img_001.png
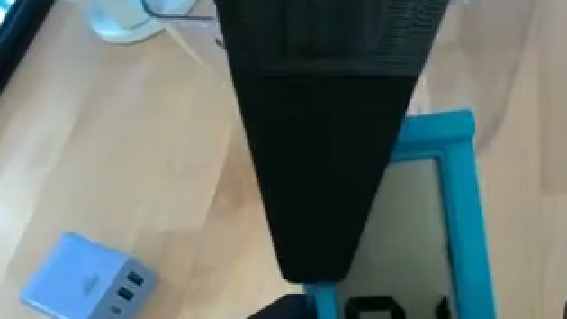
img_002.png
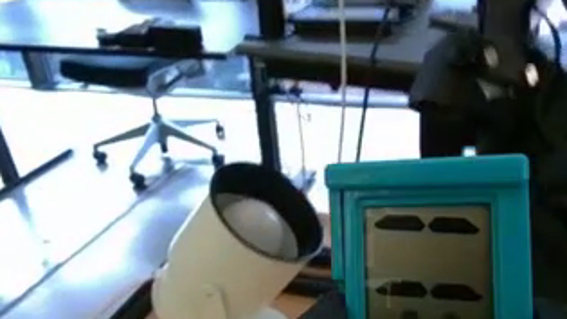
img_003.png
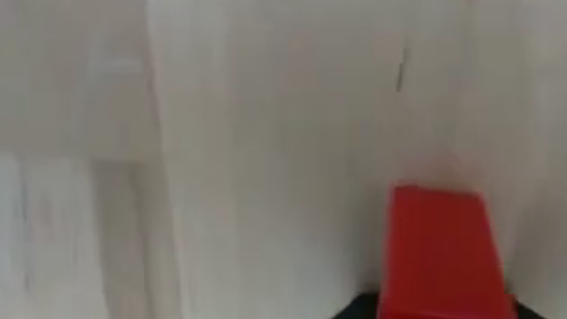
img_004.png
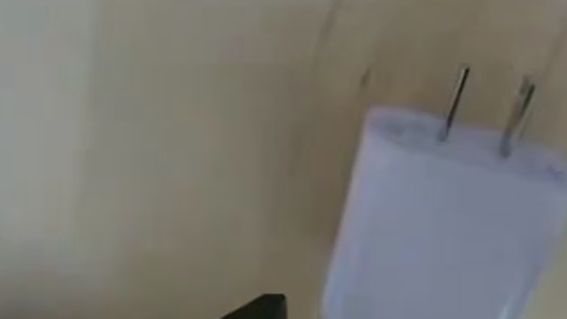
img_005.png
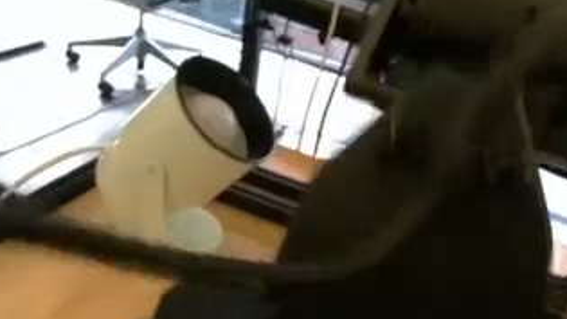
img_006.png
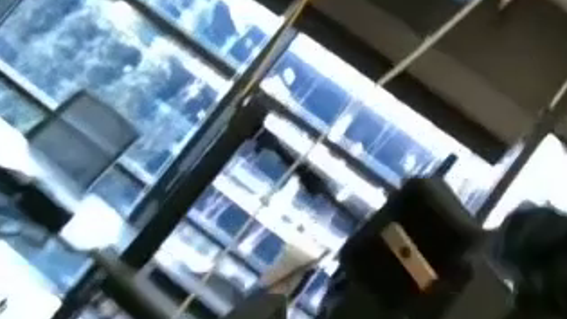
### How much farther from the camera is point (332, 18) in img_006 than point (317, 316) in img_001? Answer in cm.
333.8 cm.

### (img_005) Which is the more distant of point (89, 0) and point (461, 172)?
Point (89, 0).

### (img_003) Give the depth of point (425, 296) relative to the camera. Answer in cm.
6.9 cm.

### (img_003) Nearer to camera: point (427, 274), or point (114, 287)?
Point (427, 274).

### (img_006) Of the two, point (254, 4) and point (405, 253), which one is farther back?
Point (254, 4).

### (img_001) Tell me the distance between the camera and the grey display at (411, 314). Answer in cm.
9.9 cm.

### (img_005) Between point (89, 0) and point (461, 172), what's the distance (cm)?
397.2 cm.

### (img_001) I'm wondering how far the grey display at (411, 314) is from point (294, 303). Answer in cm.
2.1 cm.

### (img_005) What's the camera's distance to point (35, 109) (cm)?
262.6 cm.

